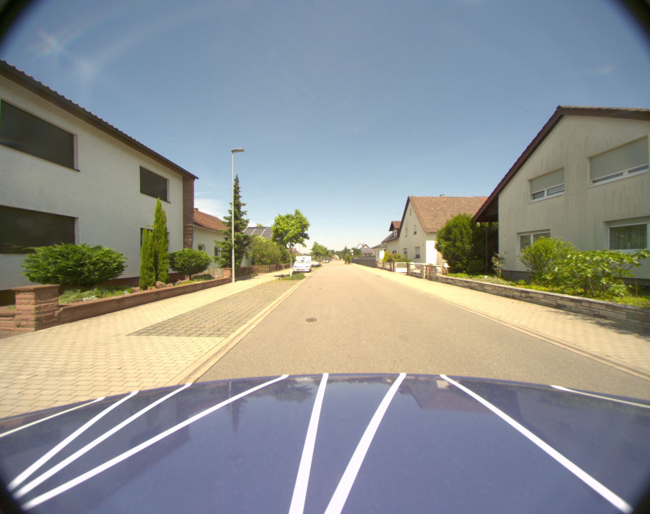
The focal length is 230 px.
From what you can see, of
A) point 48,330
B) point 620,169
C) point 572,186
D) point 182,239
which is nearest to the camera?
point 48,330

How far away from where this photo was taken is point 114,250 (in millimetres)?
9518

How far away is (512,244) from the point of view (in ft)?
44.0

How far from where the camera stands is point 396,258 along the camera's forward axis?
90.1 ft

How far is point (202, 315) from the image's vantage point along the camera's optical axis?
21.9 ft

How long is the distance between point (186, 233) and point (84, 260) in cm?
795

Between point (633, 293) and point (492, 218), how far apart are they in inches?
369

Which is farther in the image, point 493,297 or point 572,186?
point 572,186

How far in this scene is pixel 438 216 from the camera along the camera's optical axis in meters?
25.8

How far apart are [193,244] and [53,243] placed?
24.7ft

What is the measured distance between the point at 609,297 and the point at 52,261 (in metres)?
16.0

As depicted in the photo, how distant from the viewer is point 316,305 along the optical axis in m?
8.07

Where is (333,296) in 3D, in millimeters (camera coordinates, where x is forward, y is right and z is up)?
(9325, 297, -1520)

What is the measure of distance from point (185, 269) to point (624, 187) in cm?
1820

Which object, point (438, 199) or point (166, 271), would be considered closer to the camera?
point (166, 271)

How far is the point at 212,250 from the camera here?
1730 cm

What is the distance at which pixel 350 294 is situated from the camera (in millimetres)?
9874

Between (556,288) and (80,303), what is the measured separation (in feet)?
54.4

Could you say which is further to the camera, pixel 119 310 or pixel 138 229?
pixel 138 229

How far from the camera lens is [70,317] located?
5.26 m

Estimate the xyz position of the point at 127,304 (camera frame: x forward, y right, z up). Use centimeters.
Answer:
(673, -586, -131)

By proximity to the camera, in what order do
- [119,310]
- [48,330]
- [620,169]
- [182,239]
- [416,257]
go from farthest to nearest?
1. [416,257]
2. [182,239]
3. [620,169]
4. [119,310]
5. [48,330]

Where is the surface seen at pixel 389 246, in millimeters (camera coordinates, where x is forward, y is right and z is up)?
(38264, 10647, 2187)
